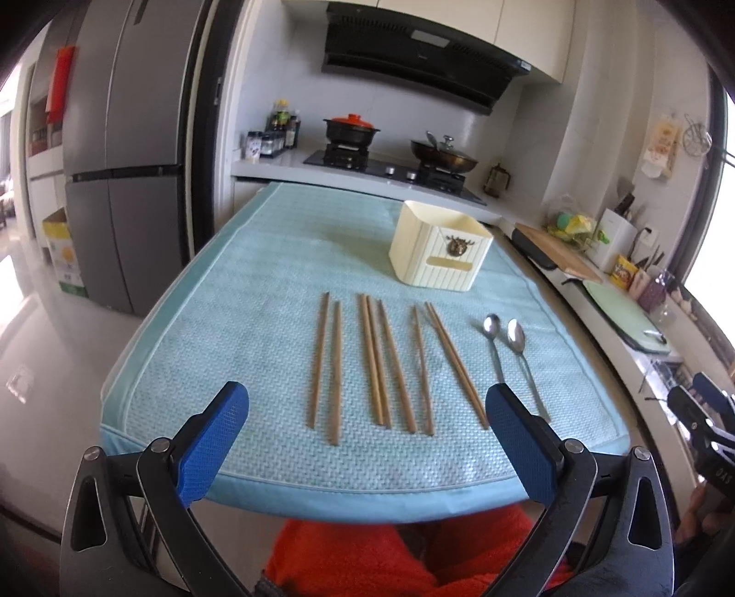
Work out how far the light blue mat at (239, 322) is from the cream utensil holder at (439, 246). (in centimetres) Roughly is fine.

approximately 34 centimetres

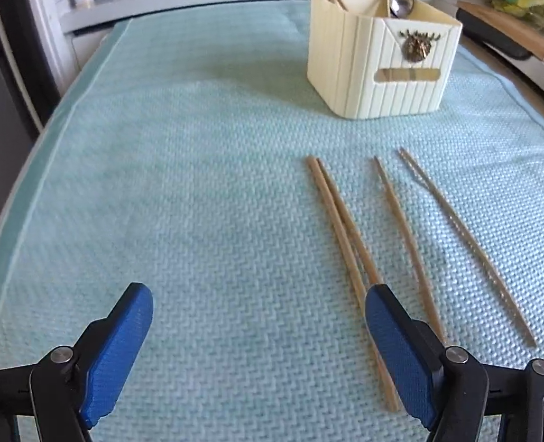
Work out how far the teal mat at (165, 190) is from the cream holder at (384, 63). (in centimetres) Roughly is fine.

approximately 26 centimetres

